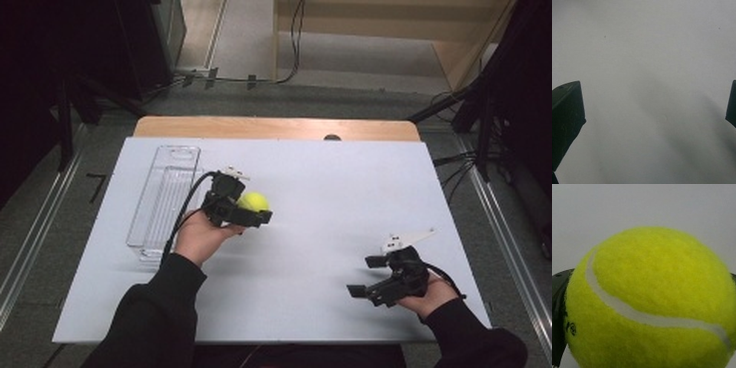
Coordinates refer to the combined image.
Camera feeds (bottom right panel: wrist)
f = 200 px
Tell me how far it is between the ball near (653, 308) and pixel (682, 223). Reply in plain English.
roughly 0.196m
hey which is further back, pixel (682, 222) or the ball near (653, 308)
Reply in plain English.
Looks like pixel (682, 222).
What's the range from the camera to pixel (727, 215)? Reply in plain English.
Depth: 0.267m.
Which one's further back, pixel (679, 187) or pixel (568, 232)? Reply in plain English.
The farther one is pixel (679, 187).
